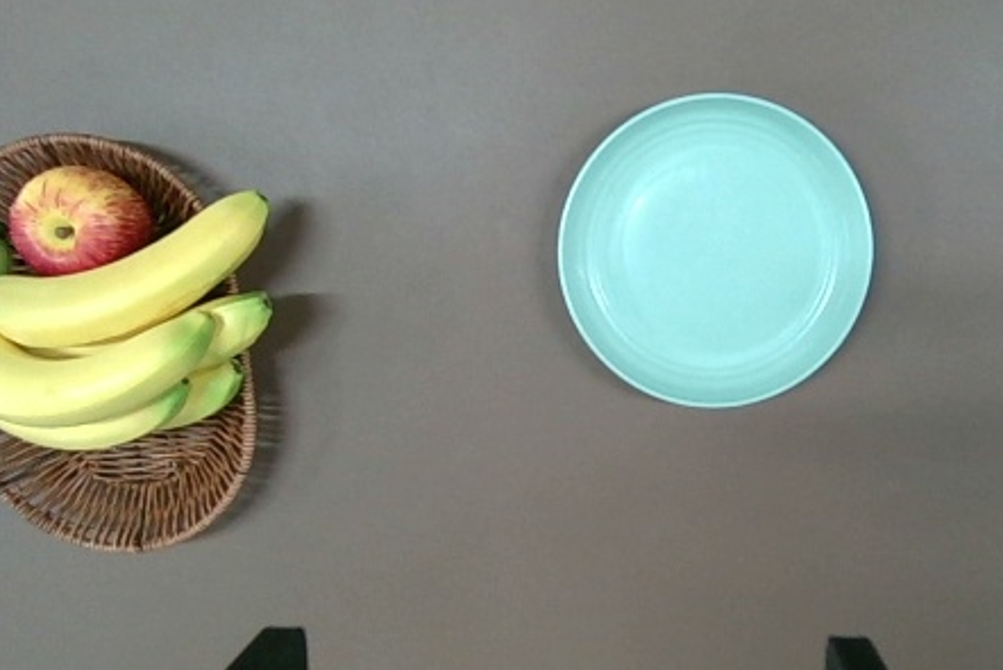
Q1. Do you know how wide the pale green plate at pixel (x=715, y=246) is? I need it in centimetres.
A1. Somewhere near 19.9 cm.

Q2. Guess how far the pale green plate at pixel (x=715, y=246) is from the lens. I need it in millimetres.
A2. Around 579 mm.

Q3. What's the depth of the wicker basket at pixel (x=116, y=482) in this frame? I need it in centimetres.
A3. Approximately 61.8 cm.

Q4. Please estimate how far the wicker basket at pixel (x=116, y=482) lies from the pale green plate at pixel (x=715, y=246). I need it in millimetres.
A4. I get 451 mm.

